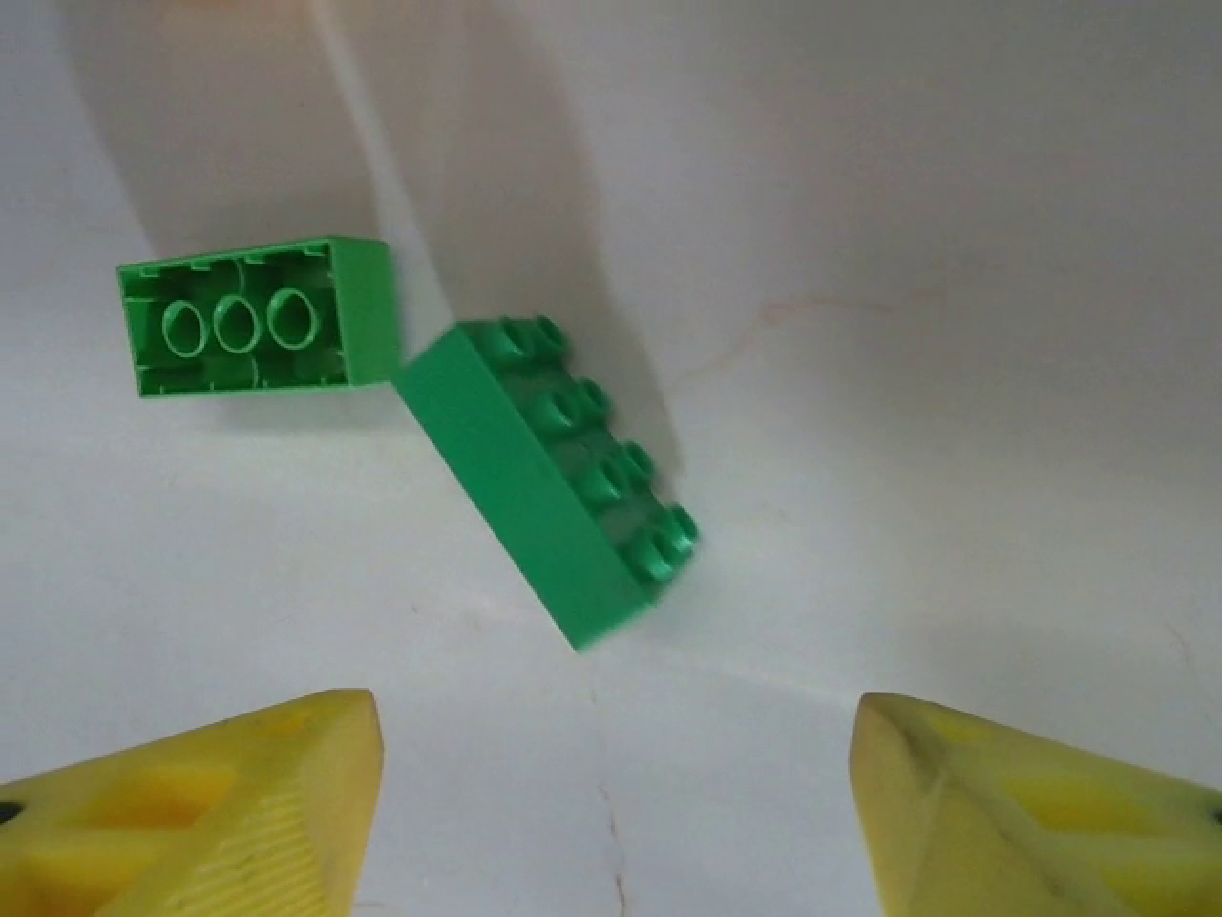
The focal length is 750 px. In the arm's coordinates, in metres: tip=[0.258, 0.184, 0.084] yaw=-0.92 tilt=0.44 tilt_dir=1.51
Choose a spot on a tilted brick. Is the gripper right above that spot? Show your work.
Tilted brick: at (545, 478)
Where the gripper would land: (728, 560)
Offset right in the image ≈ -0.029 m
Offset up in the image ≈ 0.022 m
Image right, in the arm's axes = (cos(yaw), sin(yaw)) = (cos(-0.92), sin(-0.92)) = (0.606, -0.796)
Image up, in the arm's axes = (-sin(yaw), cos(yaw)) = (0.796, 0.606)
Move = offset right × image right + offset up × image up = -0.029 × (0.606, -0.796) + 0.022 × (0.796, 0.606) = (0.000, 0.036) m
Goal = tip + move = (0.258, 0.184) + (0.000, 0.036) = (0.258, 0.220) m
Length of the move = √(0.000² + 0.036²) = 0.036 m
Lined up (within 0.02 m)? 0.036 ≥ 0.02, so no
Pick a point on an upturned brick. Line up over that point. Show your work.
Upturned brick: at (258, 316)
Where the gripper would land: (728, 560)
Offset right in the image ≈ -0.101 m
Offset up in the image ≈ 0.051 m
Image right, in the arm's axes = (cos(yaw), sin(yaw)) = (cos(-0.92), sin(-0.92)) = (0.606, -0.796)
Image up, in the arm's axes = (-sin(yaw), cos(yaw)) = (0.796, 0.606)
Move = offset right × image right + offset up × image up = -0.101 × (0.606, -0.796) + 0.051 × (0.796, 0.606) = (-0.021, 0.111) m
Goal = tip + move = (0.258, 0.184) + (-0.021, 0.111) = (0.237, 0.295) m
Length of the move = √((-0.021)² + 0.111²) = 0.113 m
Lined up to begin with (within 0.02 m)? 0.113 ≥ 0.02, so no
